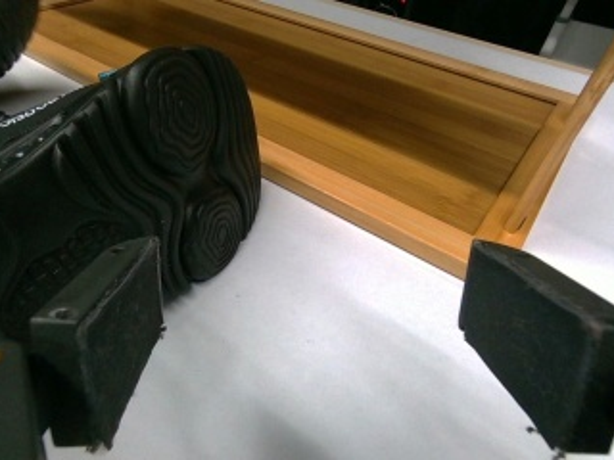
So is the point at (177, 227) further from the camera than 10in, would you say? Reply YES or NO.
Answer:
NO
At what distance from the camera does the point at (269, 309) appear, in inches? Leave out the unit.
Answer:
6.6
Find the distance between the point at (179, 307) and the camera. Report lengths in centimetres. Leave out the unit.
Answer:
16.2
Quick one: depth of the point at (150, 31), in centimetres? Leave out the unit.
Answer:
35.7
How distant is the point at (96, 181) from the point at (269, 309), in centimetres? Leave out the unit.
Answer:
8.3
